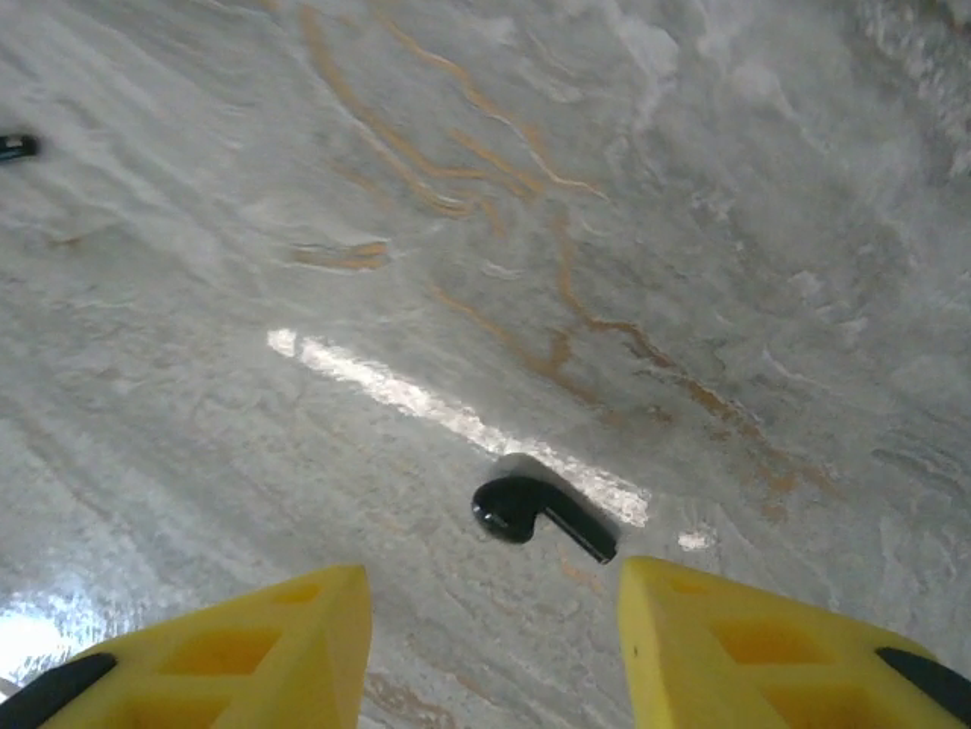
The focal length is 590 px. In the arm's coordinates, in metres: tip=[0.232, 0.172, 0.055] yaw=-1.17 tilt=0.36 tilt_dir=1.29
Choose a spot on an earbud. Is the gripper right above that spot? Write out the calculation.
Earbud: pixel (507, 504)
Spot straight below the gripper: (541, 489)
Error right in the picture ~ -0.007 m
Error up in the picture ~ -0.003 m
Picture right, in the arm's axes = (cos(yaw), sin(yaw)) = (cos(-1.17), sin(-1.17)) = (0.390, -0.921)
Picture up, in the arm's axes = (-sin(yaw), cos(yaw)) = (0.921, 0.390)
Move = error right * picture right + error up * picture up = -0.007 * (0.390, -0.921) + (-0.003) * (0.921, 0.390) = (-0.005, 0.005) m
Goal = tip + move = (0.232, 0.172) + (-0.005, 0.005) = (0.227, 0.177) m
Length of the move = sqrt((-0.005)**2 + 0.005**2) = 0.007 m
Lined up (within 0.02 m)? 0.007 < 0.02, so yes
